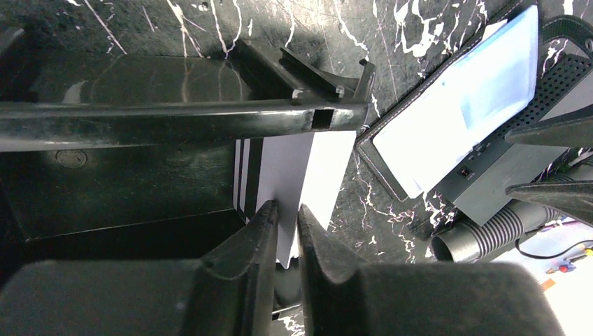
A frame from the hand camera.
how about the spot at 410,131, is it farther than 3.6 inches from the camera Yes
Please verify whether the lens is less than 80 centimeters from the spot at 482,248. Yes
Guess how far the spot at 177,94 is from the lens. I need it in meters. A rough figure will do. 0.09 meters, roughly.
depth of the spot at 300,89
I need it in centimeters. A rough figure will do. The depth is 10 centimeters.
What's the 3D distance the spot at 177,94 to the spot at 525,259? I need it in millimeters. approx 745 millimeters
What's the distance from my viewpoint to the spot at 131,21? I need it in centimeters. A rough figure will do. Roughly 12 centimeters from the viewpoint.
